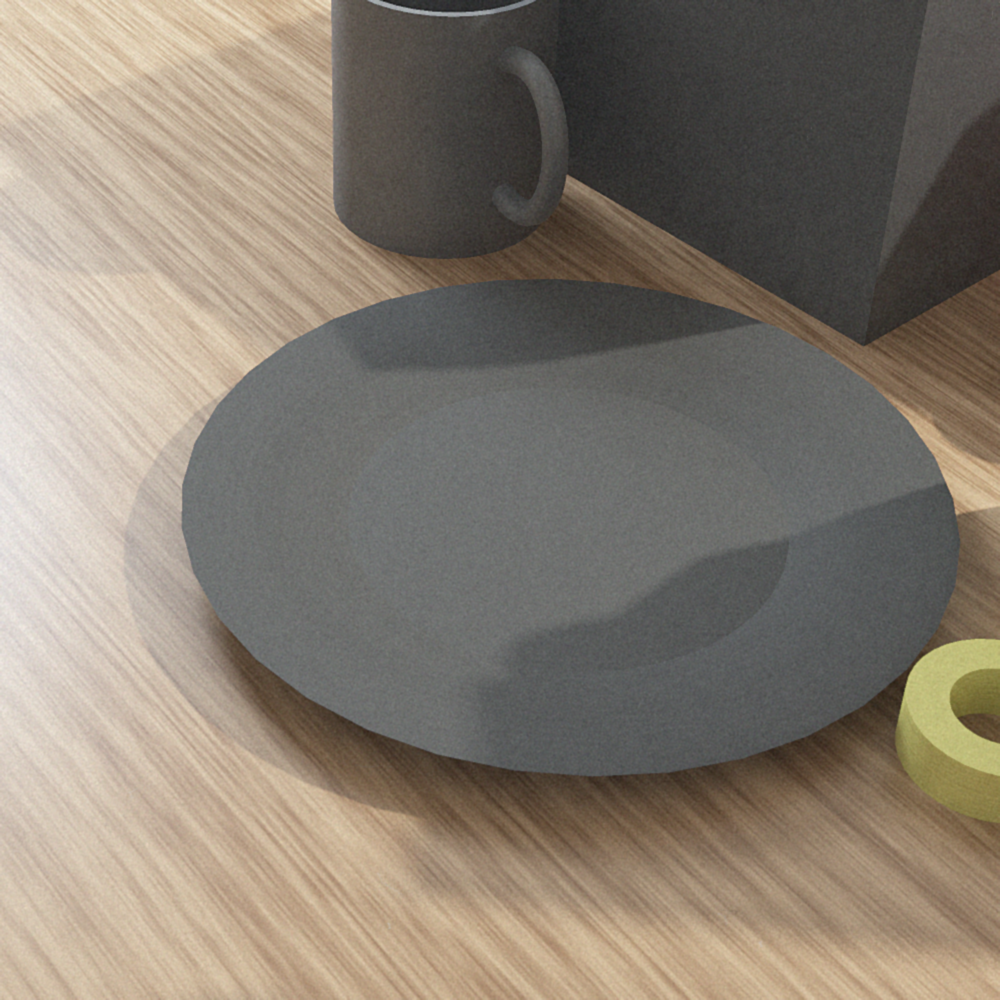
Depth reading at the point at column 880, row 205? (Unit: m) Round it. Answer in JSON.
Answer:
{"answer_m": 0.74}
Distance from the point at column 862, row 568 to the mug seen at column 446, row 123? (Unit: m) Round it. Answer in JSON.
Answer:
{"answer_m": 0.24}
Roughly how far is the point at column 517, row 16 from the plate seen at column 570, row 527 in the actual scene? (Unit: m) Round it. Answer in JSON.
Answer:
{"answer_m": 0.20}
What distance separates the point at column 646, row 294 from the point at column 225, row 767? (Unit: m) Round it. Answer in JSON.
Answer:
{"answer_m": 0.27}
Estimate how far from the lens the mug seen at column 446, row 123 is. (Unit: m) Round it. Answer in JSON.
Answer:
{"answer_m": 0.78}
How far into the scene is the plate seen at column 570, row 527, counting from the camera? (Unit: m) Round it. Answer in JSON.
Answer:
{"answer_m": 0.68}
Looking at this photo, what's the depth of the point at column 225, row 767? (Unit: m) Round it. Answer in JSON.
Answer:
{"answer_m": 0.60}
